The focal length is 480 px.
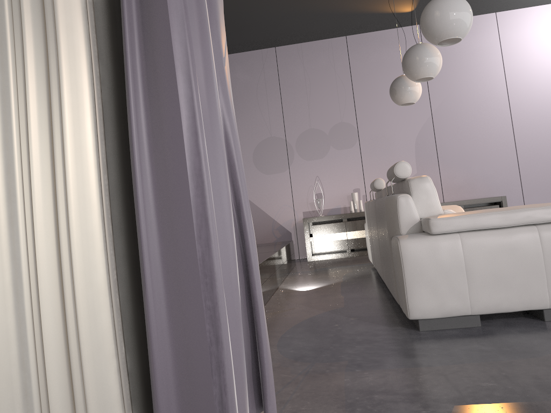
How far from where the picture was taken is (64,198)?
0.81m

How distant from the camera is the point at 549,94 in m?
6.24

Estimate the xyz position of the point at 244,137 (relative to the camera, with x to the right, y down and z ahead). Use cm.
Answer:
(-44, -64, 674)

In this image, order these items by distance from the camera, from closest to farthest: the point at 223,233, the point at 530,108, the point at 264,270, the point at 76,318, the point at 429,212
the point at 76,318 < the point at 223,233 < the point at 429,212 < the point at 264,270 < the point at 530,108

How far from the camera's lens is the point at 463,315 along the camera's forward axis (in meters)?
2.24

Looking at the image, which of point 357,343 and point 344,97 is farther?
point 344,97

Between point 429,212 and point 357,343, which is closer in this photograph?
point 357,343

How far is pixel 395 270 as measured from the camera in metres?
2.47

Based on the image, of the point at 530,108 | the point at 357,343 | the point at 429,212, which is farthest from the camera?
the point at 530,108

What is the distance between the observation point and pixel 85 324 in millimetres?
829

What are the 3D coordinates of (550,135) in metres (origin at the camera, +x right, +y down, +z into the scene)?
(3.59, -0.62, 6.21)

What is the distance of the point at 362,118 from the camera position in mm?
6537

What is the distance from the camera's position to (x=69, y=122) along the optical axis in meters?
0.86

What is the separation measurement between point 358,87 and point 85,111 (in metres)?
6.01

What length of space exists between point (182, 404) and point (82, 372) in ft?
0.61

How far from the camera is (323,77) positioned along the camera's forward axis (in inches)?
261

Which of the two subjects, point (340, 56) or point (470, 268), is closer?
point (470, 268)

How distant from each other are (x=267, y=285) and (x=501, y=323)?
1.76 metres

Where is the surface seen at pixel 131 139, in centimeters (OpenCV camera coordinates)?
(-26, -8, 86)

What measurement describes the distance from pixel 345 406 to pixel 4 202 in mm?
1254

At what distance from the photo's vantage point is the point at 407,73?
375cm

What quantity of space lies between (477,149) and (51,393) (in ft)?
21.0

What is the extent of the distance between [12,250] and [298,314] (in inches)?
98.5
